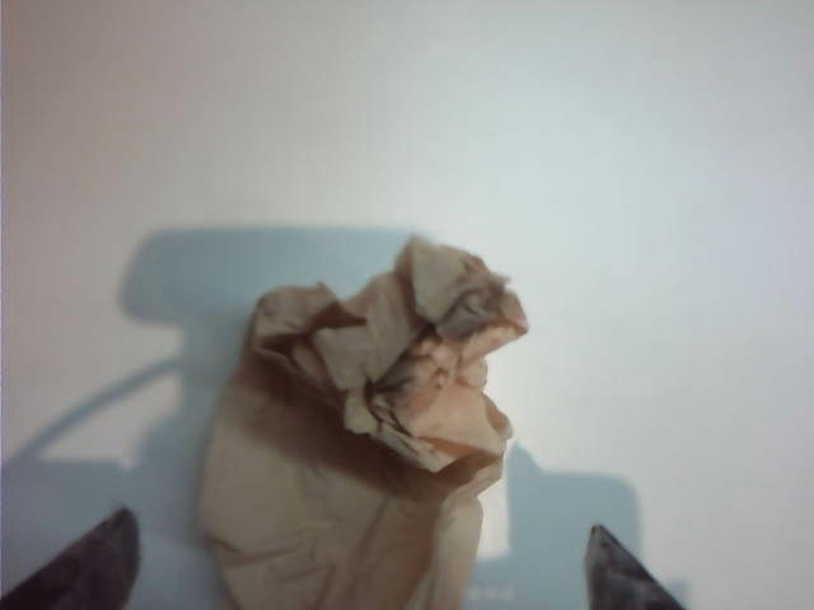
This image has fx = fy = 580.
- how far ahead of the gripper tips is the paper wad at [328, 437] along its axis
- It's 4 cm.
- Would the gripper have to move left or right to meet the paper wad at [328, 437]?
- Left for the paper wad at [328, 437].
